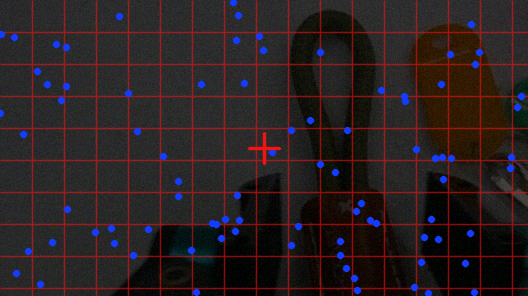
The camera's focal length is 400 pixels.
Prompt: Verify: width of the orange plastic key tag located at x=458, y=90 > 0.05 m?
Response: no

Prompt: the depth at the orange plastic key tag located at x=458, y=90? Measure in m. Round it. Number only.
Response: 0.12

